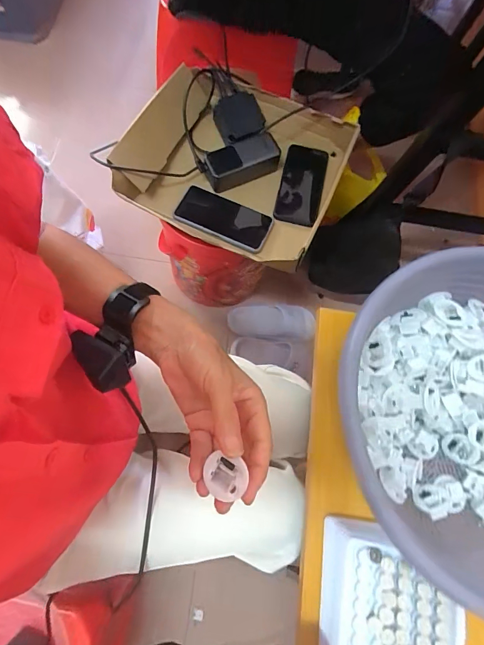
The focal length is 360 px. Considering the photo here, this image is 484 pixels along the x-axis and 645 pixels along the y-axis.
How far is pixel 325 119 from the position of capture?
2.063 ft

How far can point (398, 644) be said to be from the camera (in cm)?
30.3

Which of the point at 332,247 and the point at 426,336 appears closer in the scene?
the point at 426,336

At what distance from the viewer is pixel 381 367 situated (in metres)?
0.37

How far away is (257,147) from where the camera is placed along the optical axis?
590mm

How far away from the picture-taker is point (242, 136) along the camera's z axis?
1.985 ft

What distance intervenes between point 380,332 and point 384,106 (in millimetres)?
531

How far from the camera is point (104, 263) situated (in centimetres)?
33.6

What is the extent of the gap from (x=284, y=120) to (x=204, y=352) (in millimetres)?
526

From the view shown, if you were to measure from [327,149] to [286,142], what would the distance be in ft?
0.26

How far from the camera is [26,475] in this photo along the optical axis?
8.80 inches

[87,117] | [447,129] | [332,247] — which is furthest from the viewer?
[87,117]

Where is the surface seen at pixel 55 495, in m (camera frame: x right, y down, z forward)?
(-0.142, 0.129, 0.275)

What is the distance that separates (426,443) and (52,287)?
0.38 meters

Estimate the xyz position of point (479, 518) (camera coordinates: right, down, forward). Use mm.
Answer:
(230, 188, 378)

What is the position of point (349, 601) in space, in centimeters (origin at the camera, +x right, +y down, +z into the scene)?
(8.6, 22.3, 31.2)

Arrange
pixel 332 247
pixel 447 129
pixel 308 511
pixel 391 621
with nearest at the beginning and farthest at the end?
1. pixel 391 621
2. pixel 308 511
3. pixel 447 129
4. pixel 332 247

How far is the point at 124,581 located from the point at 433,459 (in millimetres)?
438

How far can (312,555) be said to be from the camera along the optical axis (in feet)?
1.32

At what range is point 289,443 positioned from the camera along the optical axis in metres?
0.48

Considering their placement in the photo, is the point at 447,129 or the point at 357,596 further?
the point at 447,129

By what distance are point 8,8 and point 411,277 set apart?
131.5cm

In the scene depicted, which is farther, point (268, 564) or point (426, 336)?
point (268, 564)
